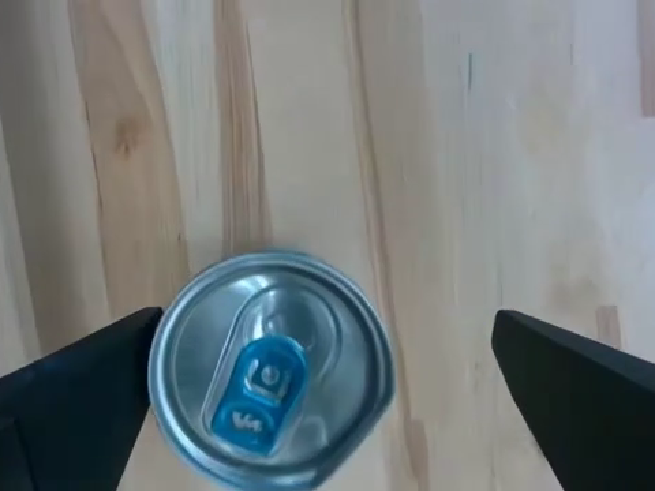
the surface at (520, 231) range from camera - 24 cm
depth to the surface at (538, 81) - 24 cm
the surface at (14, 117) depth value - 21 cm
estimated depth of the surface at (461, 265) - 24 cm
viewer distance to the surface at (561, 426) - 9 cm
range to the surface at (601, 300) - 24 cm
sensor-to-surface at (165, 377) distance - 10 cm
